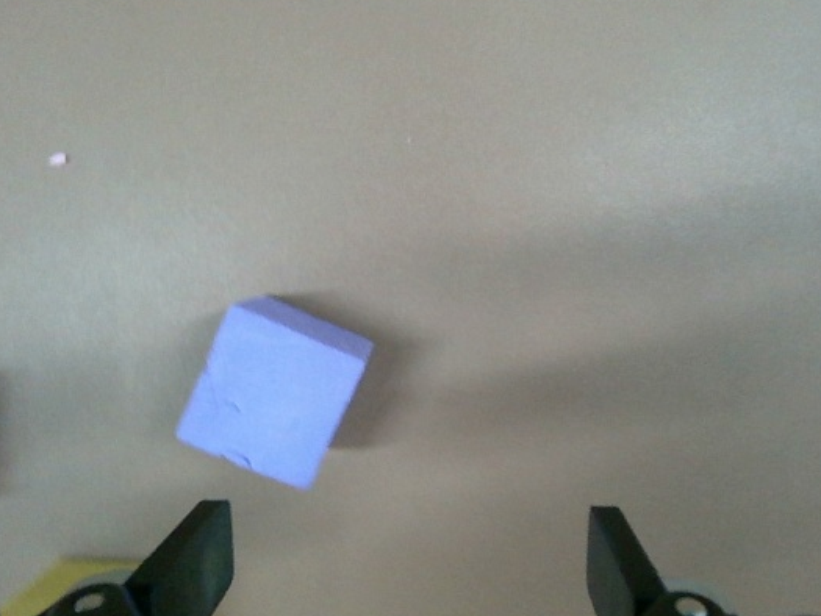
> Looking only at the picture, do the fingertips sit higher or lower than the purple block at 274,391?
lower
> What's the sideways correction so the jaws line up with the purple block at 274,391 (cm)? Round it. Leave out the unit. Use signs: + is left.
6
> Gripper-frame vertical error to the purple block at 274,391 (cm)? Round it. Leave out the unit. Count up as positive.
2
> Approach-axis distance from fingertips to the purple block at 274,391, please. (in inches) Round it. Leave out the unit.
3
